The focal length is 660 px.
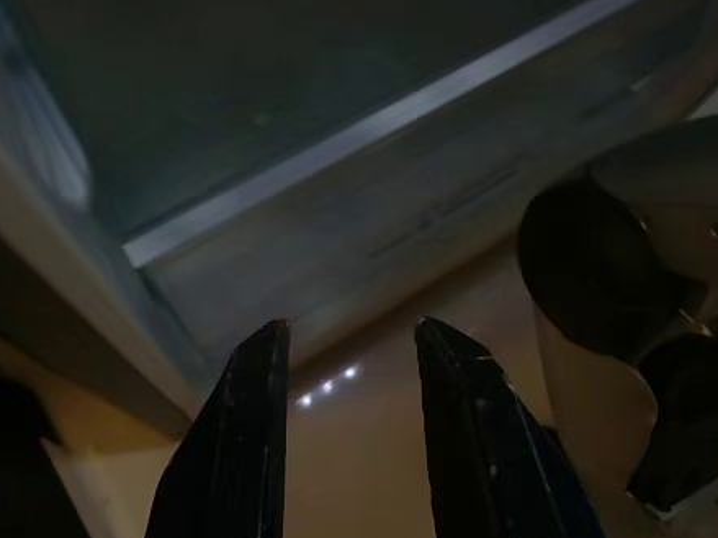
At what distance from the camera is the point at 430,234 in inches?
22.22

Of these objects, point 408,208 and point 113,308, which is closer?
point 113,308

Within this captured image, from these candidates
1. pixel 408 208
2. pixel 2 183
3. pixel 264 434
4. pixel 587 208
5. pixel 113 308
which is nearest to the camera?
pixel 264 434

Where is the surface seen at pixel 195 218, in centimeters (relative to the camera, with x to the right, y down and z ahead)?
(-7.8, -2.4, 30.7)

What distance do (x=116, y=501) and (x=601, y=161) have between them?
20.10 inches

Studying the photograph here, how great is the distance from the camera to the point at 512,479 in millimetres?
74

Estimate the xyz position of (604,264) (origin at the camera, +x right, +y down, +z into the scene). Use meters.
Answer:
(0.122, -0.002, 0.334)

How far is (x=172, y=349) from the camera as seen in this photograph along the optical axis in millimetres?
386

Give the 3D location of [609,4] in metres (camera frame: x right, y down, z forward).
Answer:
(0.141, -0.150, 0.379)

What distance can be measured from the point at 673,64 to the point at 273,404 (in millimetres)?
552

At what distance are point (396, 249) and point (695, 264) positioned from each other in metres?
0.270

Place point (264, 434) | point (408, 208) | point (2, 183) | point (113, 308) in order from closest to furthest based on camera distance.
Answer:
point (264, 434) → point (2, 183) → point (113, 308) → point (408, 208)

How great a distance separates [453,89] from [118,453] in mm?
469

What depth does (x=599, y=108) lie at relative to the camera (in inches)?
20.99

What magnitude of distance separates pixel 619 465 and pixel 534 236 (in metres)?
0.150

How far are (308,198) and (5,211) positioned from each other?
184 mm

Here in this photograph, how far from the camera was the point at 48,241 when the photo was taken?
0.203 metres

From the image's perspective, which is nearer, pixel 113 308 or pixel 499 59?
pixel 113 308

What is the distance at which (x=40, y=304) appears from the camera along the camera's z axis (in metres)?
0.231

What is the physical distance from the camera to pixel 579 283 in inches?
13.70

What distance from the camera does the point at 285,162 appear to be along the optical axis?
0.320 metres

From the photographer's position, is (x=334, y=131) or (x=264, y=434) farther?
(x=334, y=131)

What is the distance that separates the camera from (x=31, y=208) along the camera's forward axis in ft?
0.614
